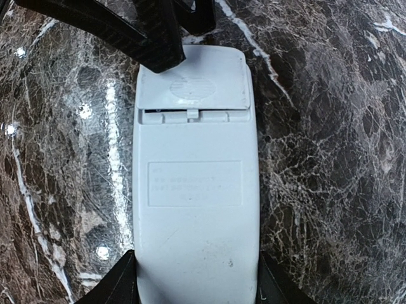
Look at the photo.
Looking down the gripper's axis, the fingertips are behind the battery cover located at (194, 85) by 3.2 centimeters.
